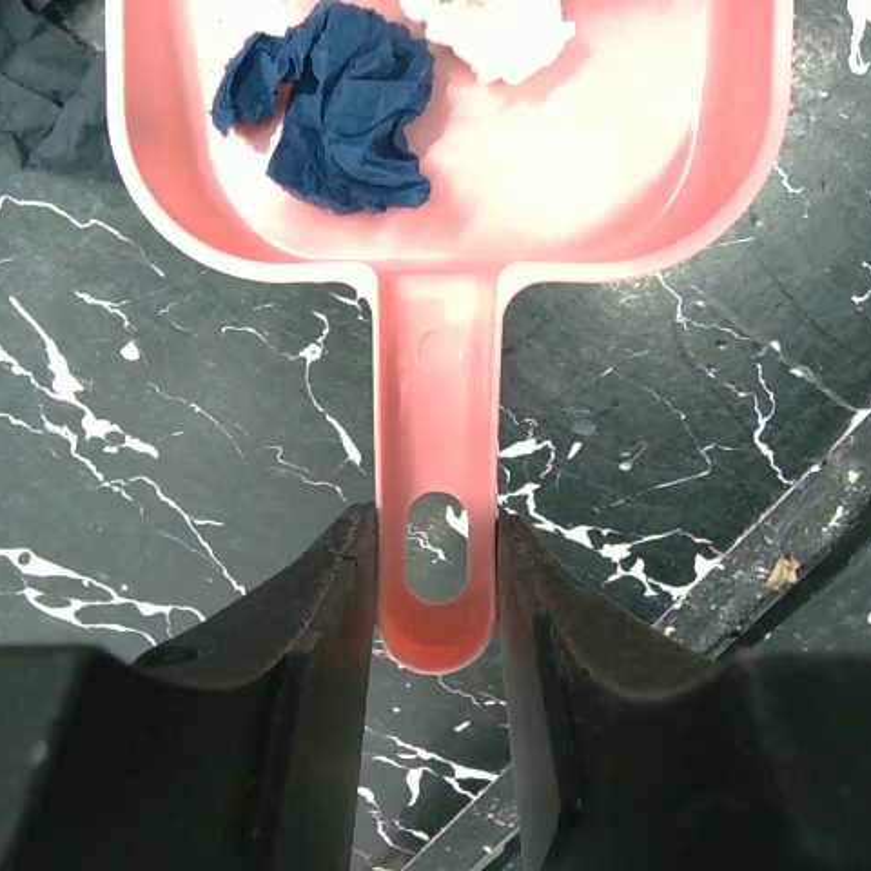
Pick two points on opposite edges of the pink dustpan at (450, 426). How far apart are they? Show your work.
True span ≈ 13.4 cm
Edge pixels: (450, 53), (450, 670)
Apparent span = 670 − 53 = 617 px
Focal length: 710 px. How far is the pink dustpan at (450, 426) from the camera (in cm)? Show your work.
Distance from the camera = focal length × true span ÷ apparent span = 710 × 13.4 ÷ 617 = 15.4 cm
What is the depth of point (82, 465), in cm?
23.9
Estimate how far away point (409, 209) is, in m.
0.168
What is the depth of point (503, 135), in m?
0.164
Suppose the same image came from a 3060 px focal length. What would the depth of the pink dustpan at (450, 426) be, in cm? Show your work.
Distance from the camera = focal length × true span ÷ apparent span = 3060 × 13.4 ÷ 617 = 66.5 cm
